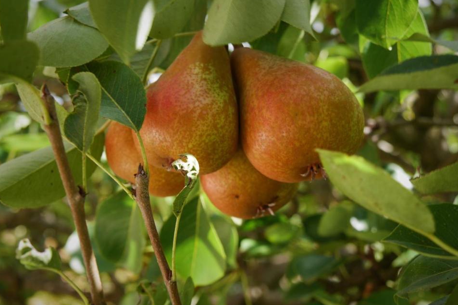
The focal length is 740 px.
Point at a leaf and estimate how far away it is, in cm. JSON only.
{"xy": [376, 190], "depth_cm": 34.9}
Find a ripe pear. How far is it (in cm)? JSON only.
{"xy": [192, 109], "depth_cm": 44.8}
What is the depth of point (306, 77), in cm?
44.8
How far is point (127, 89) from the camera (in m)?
0.434
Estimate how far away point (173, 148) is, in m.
0.446
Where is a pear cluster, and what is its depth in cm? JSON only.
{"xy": [238, 126], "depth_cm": 47.5}
